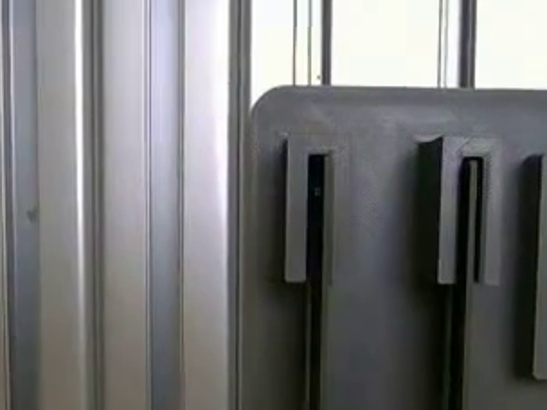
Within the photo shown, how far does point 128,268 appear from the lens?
0.197 meters

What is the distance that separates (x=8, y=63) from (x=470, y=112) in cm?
12.7

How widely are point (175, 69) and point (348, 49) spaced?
0.048 metres

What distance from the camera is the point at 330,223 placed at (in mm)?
166

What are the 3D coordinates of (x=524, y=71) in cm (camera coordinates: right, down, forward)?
(6.9, -3.7, 19.9)

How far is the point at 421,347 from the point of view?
18.9cm

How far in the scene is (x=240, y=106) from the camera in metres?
0.198

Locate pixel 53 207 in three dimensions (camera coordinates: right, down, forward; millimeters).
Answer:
(-62, 1, 197)

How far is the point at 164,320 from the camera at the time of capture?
7.78 inches

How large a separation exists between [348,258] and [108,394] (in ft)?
0.255

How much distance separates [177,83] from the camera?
0.200 m

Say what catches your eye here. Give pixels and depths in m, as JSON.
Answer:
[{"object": "grey holder", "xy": [380, 276], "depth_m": 0.189}, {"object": "ram", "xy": [312, 337], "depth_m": 0.190}]

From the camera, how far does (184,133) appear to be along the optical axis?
19.8cm

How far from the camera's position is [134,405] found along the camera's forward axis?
0.196 m
